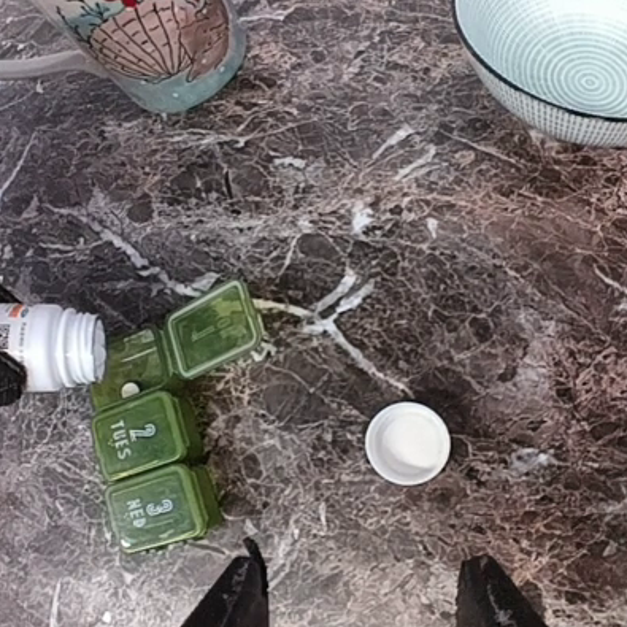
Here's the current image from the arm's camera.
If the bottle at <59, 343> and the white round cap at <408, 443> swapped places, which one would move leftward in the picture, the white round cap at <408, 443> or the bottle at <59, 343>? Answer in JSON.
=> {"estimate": "the white round cap"}
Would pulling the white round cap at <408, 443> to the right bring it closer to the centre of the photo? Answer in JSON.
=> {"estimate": "no"}
